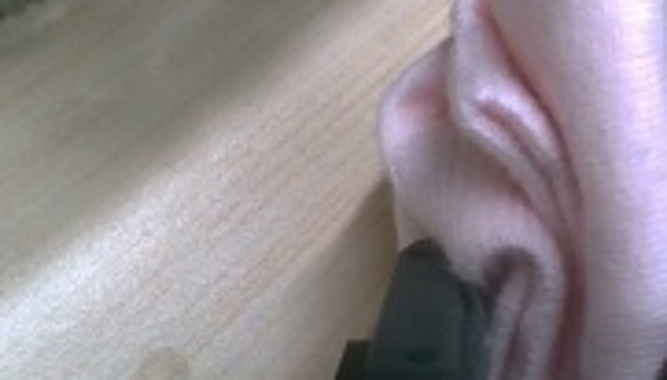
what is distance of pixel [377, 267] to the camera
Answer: about 4.9 inches
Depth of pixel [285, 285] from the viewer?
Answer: about 4.7 inches
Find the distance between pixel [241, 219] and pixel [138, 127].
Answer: about 0.7 inches
